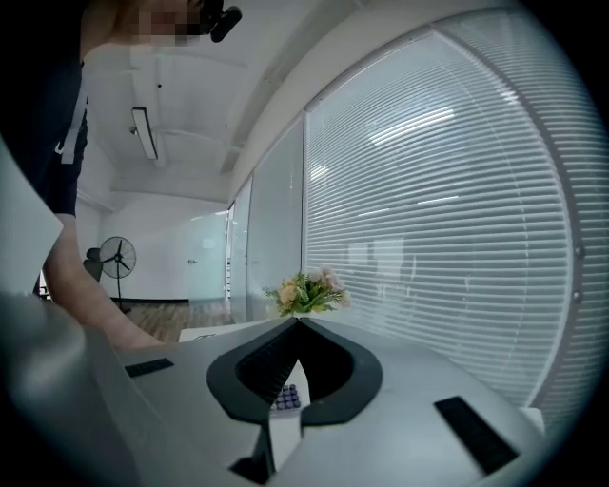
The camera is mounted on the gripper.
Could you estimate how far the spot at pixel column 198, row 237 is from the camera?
Roughly 260.0 centimeters from the viewpoint.
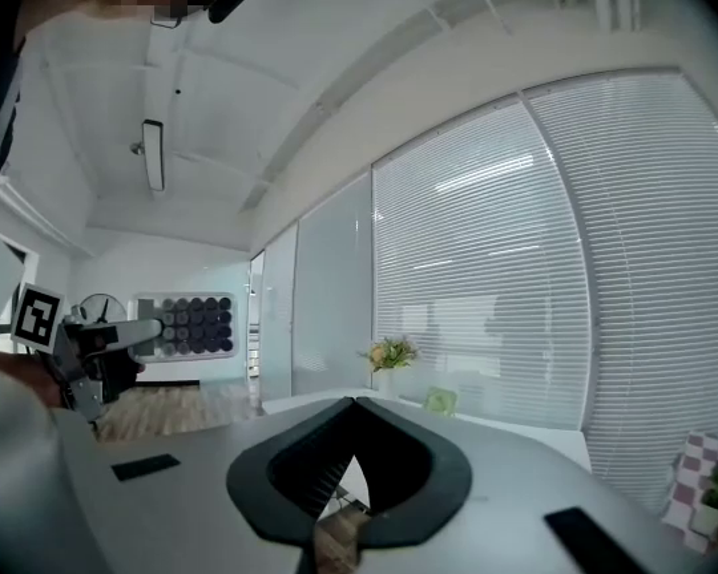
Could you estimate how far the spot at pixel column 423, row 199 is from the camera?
Roughly 101.6 centimeters from the viewpoint.
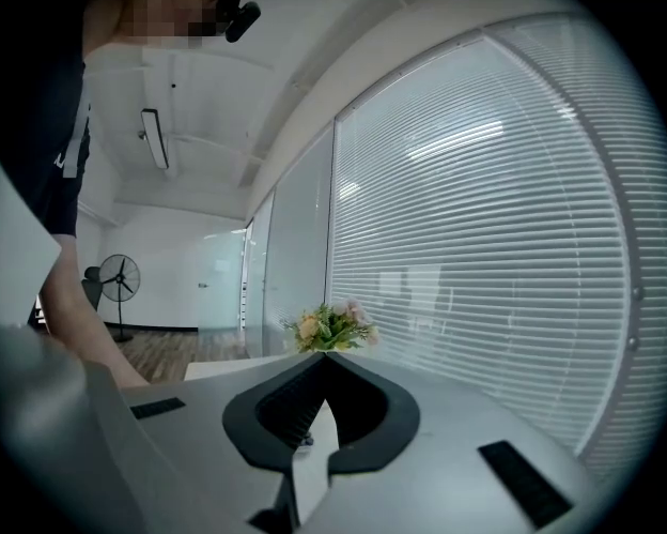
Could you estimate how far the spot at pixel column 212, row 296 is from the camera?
Roughly 250.1 centimeters from the viewpoint.
